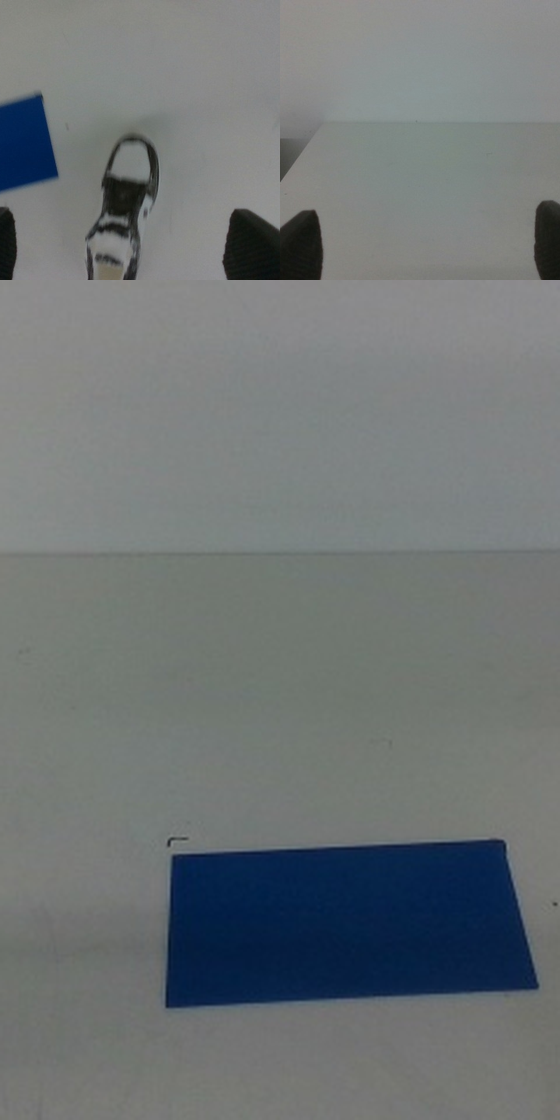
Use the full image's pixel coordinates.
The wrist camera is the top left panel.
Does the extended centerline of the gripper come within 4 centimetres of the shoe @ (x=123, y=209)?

no

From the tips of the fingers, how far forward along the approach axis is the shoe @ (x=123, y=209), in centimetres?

15.6 centimetres

